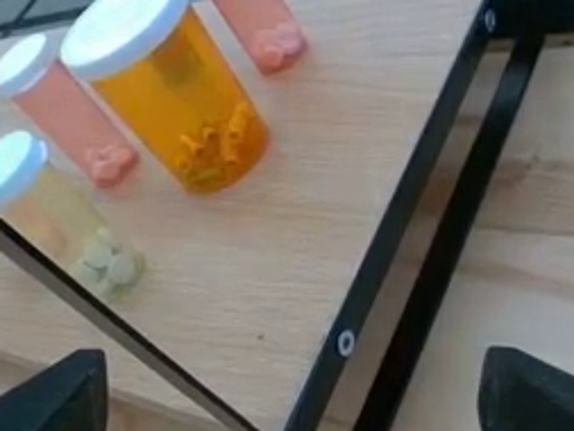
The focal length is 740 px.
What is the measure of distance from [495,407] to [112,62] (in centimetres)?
15.6

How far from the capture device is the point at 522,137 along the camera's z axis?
27.9cm

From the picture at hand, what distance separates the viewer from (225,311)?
8.73 inches

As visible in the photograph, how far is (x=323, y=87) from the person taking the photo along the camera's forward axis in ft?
0.880

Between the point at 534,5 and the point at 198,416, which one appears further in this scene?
the point at 534,5

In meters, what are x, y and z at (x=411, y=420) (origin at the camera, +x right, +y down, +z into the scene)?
(0.038, 0.063, 0.226)

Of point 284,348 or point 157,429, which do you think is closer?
point 284,348

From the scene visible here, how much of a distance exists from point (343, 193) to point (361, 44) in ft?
0.237

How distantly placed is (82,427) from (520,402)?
0.180ft

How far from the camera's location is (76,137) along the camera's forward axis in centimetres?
27.5

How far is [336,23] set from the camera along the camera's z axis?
0.291 metres

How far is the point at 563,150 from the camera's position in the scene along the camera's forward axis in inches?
10.47

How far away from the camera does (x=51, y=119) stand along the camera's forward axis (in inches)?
10.50

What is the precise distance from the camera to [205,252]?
0.794 feet

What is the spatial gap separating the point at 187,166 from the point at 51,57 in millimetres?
62

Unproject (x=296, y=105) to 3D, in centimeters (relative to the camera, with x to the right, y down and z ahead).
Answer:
(0.2, -3.9, 26.8)

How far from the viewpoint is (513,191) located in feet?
0.869

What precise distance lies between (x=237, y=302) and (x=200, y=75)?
7.3 cm

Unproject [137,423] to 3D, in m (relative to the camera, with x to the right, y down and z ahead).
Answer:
(-0.059, 0.081, 0.279)

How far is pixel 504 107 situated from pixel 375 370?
0.382 ft

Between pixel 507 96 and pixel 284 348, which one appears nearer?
pixel 284 348
